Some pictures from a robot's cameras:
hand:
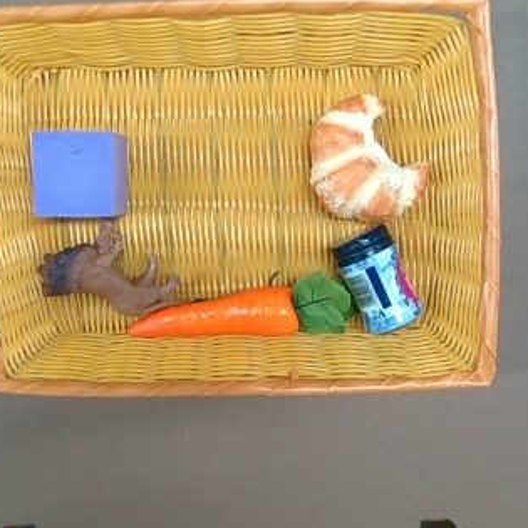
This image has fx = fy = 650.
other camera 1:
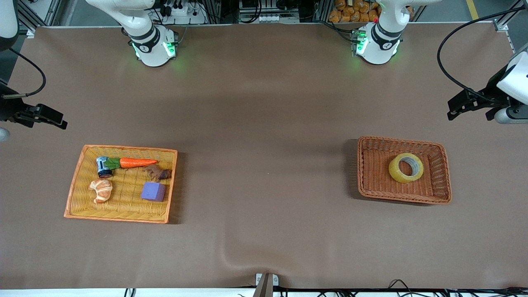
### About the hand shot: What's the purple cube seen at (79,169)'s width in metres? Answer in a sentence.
It's about 0.068m across.

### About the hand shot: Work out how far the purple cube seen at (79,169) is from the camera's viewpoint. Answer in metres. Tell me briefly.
Depth: 0.472m.

